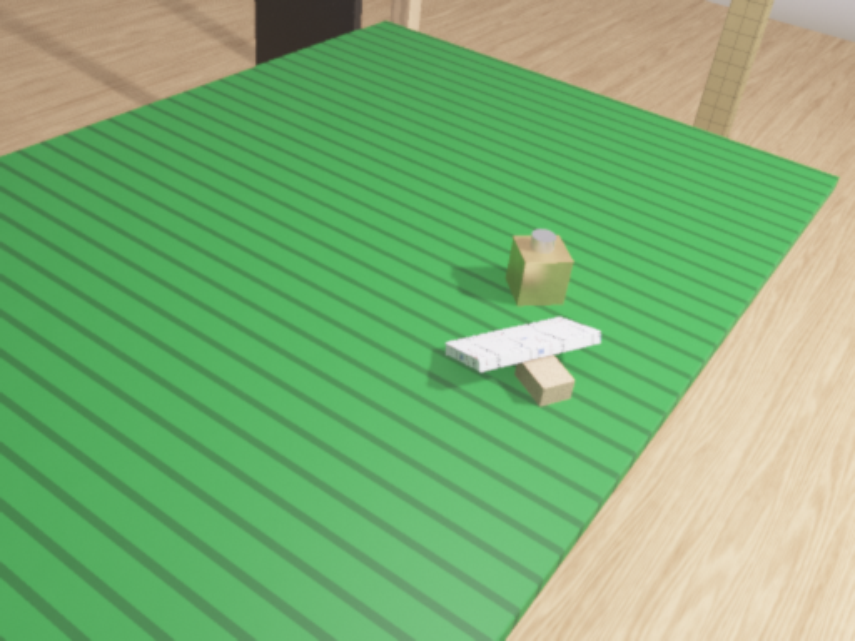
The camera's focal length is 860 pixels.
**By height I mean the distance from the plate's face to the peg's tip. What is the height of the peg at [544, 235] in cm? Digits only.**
1.9

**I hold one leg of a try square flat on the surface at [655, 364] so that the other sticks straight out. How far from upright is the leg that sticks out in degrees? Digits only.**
0

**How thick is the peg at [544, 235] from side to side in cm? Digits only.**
3.3

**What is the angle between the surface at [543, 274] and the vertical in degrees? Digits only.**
0

